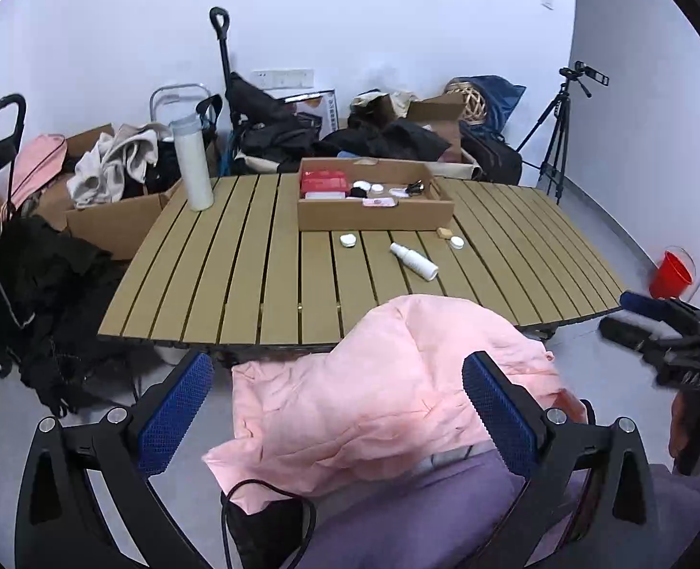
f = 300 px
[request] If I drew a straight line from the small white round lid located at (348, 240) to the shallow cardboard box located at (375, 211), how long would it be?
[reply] 2.9 in
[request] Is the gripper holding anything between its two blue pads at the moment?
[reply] No, the gripper is open and isn't holding anything.
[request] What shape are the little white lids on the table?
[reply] Round and flat.
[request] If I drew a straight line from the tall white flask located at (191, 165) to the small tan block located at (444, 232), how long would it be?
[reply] 21.1 in
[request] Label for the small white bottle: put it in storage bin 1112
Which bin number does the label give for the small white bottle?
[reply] The label says the small white bottle goes in storage bin 1112.
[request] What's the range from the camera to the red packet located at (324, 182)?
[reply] 24.4 in
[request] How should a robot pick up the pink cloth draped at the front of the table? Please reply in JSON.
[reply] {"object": "pink cloth", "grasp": "pinch a fold of the fabric", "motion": "lift slowly", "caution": "avoid snagging the nearby black cable"}
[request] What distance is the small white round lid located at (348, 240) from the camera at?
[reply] 20.6 in
